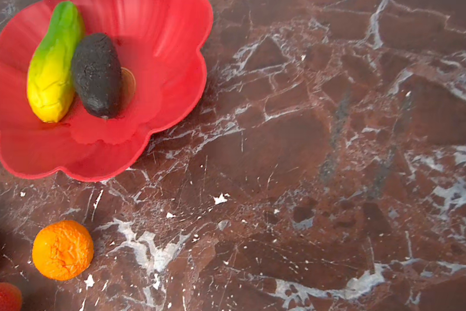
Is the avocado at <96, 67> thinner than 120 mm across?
Yes.
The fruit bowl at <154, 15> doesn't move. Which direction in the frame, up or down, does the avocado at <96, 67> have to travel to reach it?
Up.
